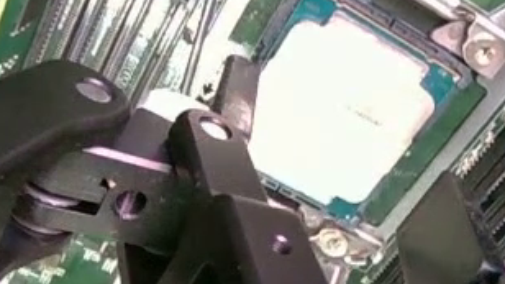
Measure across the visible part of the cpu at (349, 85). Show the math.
True size ≈ 5.4 cm
Edges: (285, 189), (392, 19)
Size in the image = √((392 - 285)² + (189 - 19)²) = 201 px
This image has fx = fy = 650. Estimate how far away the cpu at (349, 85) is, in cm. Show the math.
Distance from the camera = focal length × true size / size in the image = 650 × 5.4 / 201 = 17.5 cm
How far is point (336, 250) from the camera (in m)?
0.196
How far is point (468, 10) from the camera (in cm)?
15.7
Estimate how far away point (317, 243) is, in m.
0.195
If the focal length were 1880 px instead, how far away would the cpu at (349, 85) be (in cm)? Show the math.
Distance from the camera = focal length × true size / size in the image = 1880 × 5.4 / 201 = 50.5 cm
